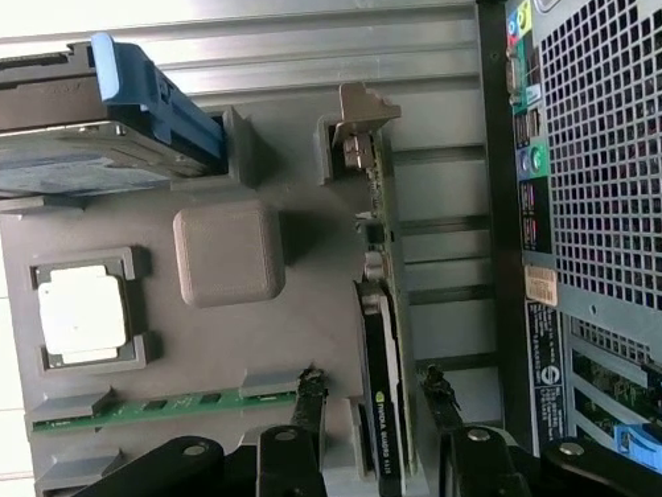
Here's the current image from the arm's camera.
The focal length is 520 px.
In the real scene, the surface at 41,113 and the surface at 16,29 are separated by 203 mm, point to point.
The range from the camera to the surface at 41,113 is 136 mm.
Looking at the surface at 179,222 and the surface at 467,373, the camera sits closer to the surface at 179,222.
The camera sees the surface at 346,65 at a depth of 289 mm.
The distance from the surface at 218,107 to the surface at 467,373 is 197 mm.
